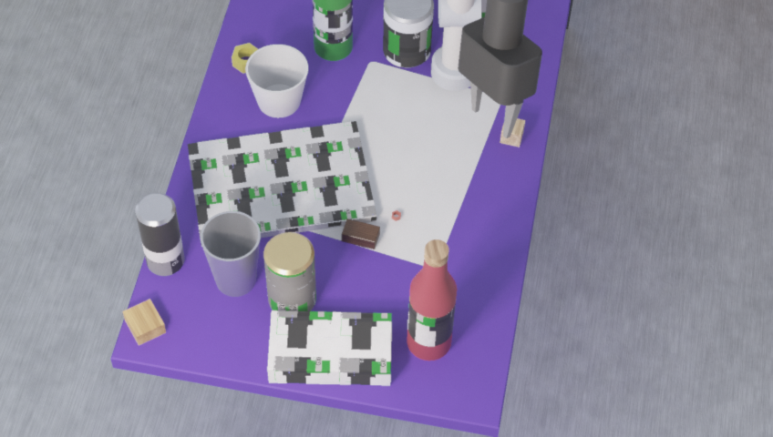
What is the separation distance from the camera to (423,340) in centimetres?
198.1

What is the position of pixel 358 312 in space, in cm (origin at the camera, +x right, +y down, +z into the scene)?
(-3.7, 12.6, 202.0)

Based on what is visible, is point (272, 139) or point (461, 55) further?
point (272, 139)

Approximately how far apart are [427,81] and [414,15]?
0.118 m

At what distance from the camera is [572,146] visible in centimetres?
335.1

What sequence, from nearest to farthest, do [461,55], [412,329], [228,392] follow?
[461,55] → [412,329] → [228,392]

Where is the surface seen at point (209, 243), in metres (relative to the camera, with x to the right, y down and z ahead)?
(-0.238, 0.034, 2.031)

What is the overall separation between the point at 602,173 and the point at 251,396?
923 mm

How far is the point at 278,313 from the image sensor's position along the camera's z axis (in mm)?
2017

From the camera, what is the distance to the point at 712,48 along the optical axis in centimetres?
351.4

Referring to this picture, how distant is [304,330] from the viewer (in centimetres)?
200.4

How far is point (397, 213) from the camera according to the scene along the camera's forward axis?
2151 mm

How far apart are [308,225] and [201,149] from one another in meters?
0.204

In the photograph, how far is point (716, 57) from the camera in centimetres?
349.9

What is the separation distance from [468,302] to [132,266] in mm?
1260

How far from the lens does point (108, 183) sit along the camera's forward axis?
10.746ft

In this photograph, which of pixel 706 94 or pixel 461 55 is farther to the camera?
pixel 706 94
